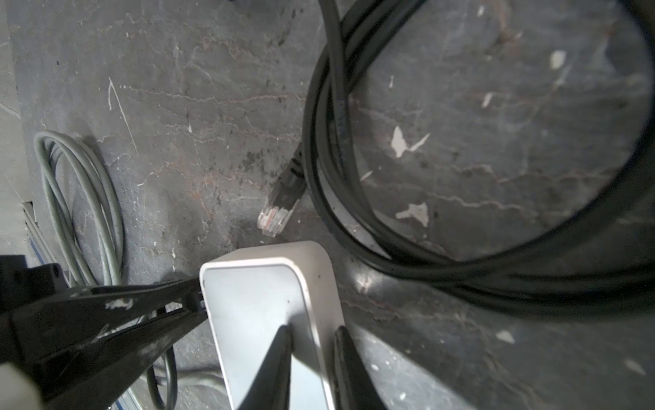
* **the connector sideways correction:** left: 9 millimeters
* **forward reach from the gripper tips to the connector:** 29 millimeters
